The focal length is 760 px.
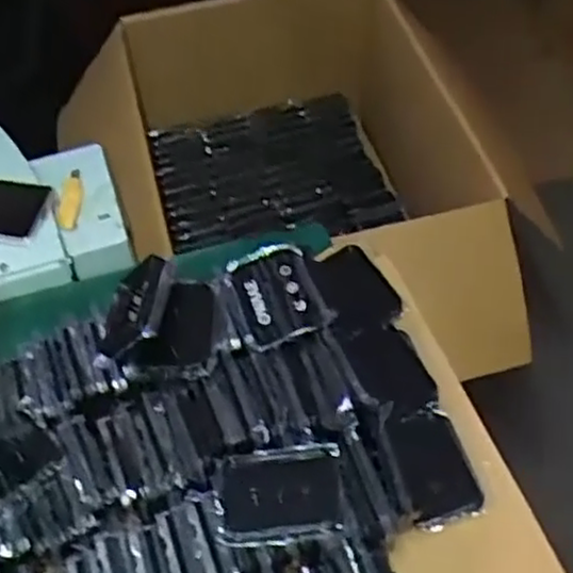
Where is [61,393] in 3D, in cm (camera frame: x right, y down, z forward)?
(-18.2, 8.7, 61.4)

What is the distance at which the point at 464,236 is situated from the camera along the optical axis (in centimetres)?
89.7

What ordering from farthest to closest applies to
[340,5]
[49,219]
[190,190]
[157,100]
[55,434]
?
[157,100]
[190,190]
[340,5]
[49,219]
[55,434]

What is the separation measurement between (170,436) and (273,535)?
4.48 inches

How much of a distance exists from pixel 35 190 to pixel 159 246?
188mm

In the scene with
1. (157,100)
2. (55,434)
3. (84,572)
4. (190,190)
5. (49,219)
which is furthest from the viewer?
(157,100)

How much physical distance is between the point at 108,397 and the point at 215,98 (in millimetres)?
836

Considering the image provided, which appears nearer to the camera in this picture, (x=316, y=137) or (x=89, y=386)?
(x=89, y=386)

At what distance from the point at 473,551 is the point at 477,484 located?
0.165 ft

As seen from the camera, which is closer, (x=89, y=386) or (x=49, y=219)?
(x=89, y=386)

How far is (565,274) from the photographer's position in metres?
1.518

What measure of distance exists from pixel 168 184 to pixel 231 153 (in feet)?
0.380

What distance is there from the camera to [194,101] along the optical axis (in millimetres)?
1353

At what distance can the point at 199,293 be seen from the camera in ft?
2.118

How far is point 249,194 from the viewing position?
1.217 m

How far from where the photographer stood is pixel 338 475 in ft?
1.830

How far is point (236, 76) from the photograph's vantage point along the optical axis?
1270 millimetres

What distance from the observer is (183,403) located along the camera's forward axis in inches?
23.90

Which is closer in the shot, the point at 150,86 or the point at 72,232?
the point at 72,232

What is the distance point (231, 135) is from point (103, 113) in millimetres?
239

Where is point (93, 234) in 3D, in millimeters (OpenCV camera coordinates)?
(-201, -54, 791)

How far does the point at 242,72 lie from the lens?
4.115 ft

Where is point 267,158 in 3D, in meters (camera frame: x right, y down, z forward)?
(-0.030, -0.207, 1.235)
